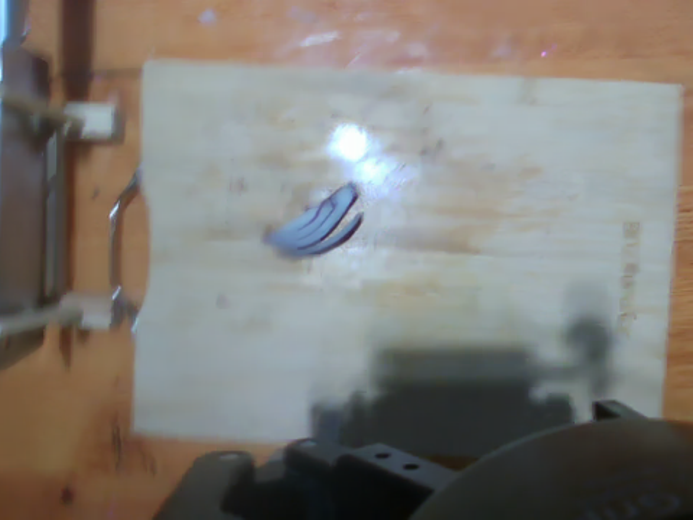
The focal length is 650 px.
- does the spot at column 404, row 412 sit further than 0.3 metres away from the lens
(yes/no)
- Yes
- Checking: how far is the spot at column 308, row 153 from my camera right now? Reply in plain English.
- I'd estimate 0.409 metres.
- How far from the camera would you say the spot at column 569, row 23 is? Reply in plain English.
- 0.412 metres or so.
